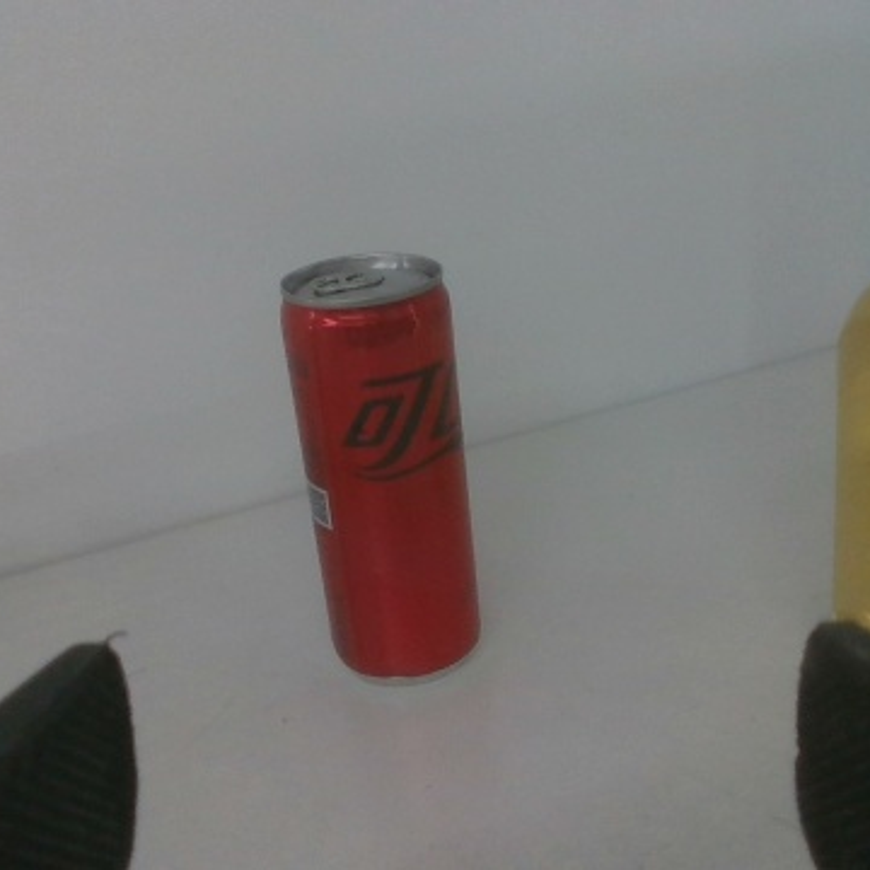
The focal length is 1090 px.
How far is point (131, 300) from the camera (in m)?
0.508
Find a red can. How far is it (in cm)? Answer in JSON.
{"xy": [363, 312], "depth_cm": 34.0}
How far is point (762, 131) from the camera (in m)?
0.592
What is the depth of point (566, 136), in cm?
55.3
